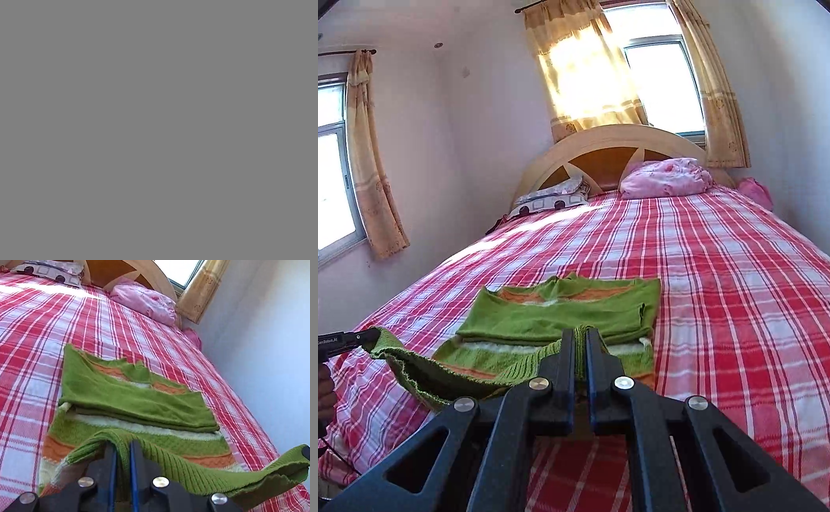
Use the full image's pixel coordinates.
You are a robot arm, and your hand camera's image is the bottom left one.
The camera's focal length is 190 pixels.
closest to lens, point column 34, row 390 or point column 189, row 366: Point column 34, row 390.
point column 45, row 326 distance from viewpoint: 46.9 cm.
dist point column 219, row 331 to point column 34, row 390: 236.9 cm.
